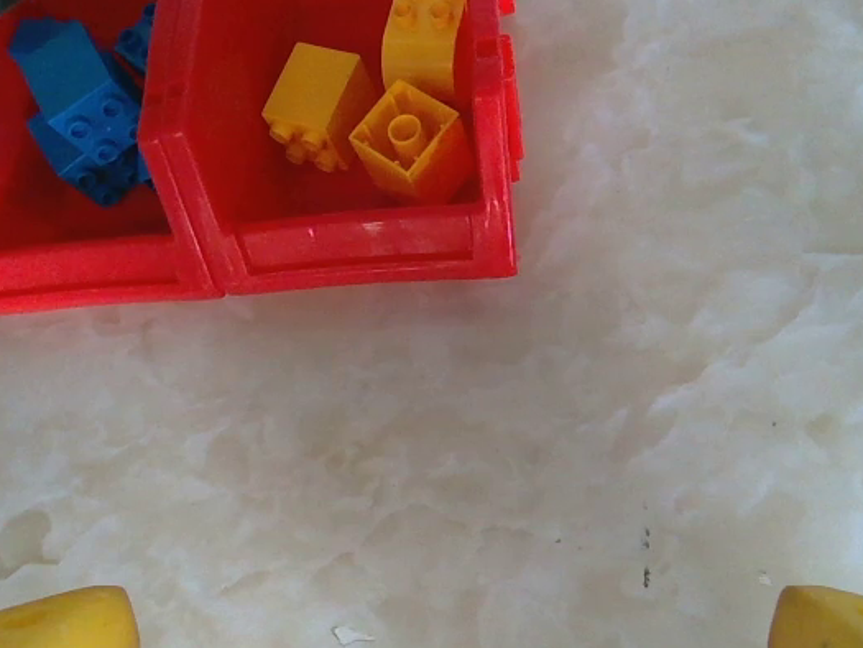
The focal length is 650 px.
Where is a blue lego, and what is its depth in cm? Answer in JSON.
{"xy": [86, 97], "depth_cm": 25.7}
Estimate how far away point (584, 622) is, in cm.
23.2
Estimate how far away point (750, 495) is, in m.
0.23
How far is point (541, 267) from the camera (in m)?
0.27
